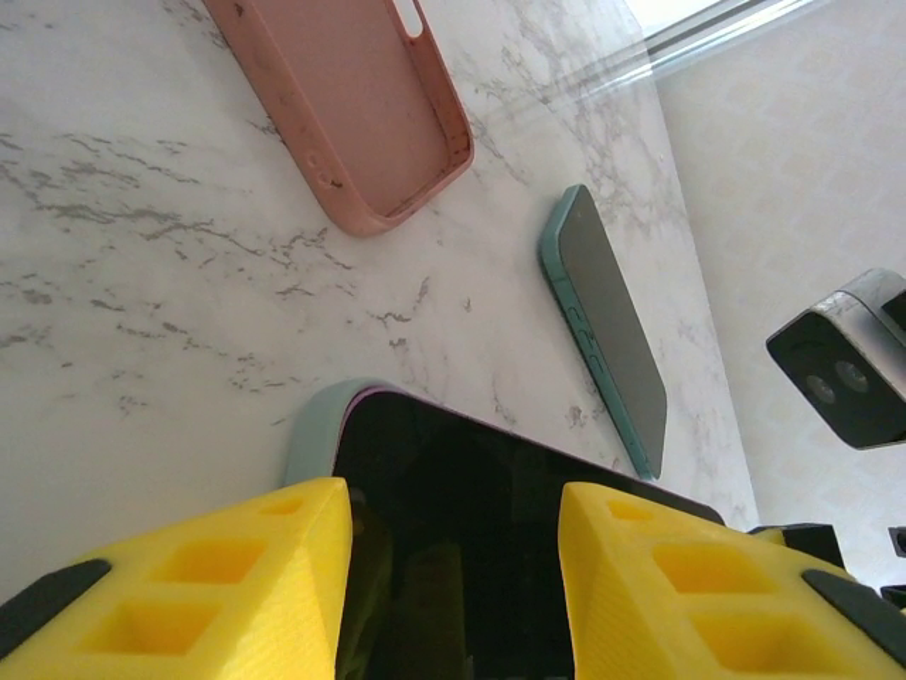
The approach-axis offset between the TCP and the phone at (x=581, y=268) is 6.3 inches.
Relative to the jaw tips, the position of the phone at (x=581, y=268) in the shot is higher.
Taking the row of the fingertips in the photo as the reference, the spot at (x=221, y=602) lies below it.
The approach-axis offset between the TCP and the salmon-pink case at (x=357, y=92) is 3.6 inches.
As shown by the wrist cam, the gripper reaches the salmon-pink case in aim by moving up.
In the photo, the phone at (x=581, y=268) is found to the right of the gripper.
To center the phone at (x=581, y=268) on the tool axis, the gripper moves 2.1 inches right and 0.8 inches down.
